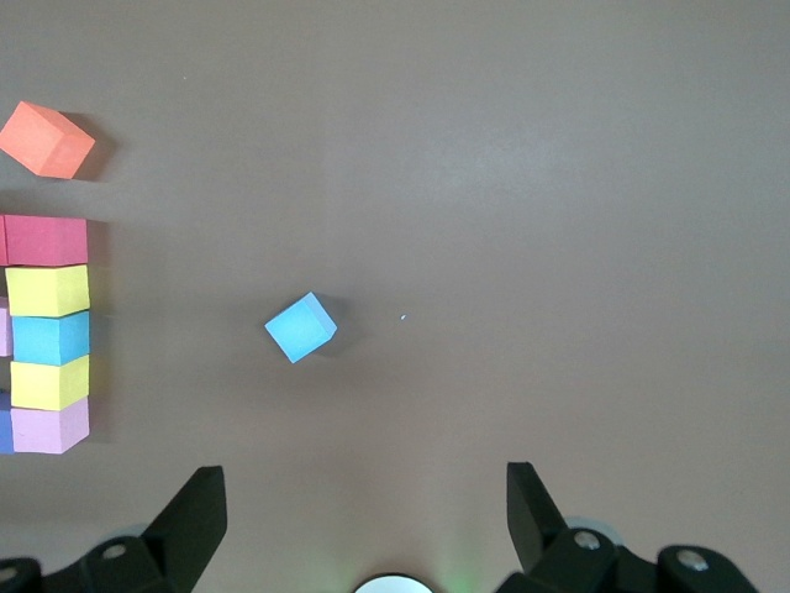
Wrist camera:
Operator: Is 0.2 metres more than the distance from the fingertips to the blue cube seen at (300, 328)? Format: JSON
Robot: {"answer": false}
